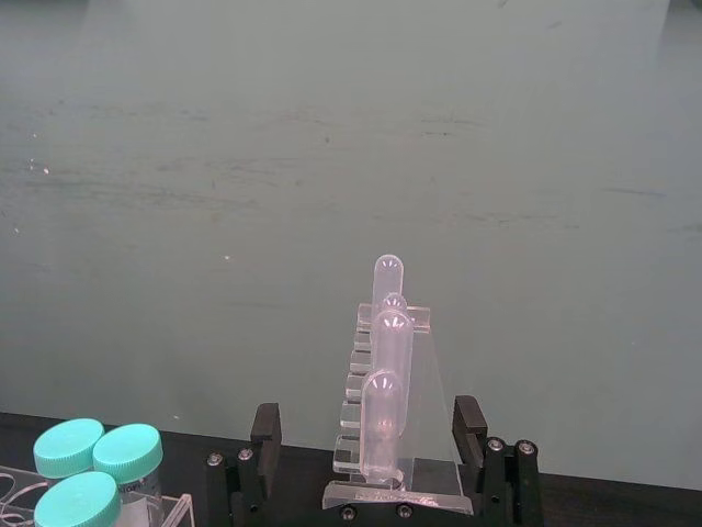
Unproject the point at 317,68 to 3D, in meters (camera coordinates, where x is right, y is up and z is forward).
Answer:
(-0.046, 0.285, 0.626)

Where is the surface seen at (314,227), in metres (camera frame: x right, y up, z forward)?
(-0.057, 0.060, 0.710)

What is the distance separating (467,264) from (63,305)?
75.3cm

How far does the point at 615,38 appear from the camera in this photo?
572 millimetres

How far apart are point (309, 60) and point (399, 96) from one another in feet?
0.46

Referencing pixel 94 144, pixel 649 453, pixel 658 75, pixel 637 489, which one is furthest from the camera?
pixel 649 453

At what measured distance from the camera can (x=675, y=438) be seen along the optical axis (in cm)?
74.9

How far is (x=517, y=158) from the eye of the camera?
24.55 inches

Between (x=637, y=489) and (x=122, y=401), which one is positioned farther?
(x=122, y=401)

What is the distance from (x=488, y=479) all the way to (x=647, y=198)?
25.48 inches

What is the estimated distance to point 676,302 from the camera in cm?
65.9

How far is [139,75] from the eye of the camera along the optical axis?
2.190ft

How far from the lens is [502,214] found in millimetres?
654

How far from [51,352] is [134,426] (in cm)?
78.2

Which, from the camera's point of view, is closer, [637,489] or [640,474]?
[637,489]

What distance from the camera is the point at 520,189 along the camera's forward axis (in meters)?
0.64

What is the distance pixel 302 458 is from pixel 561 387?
1.779 feet

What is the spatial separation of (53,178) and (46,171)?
0.01m

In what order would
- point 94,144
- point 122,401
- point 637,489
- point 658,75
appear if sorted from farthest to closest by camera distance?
1. point 122,401
2. point 94,144
3. point 658,75
4. point 637,489

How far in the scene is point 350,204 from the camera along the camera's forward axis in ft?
2.25

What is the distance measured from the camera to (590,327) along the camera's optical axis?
696mm

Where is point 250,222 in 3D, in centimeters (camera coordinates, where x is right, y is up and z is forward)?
(-16.5, 7.1, 72.2)
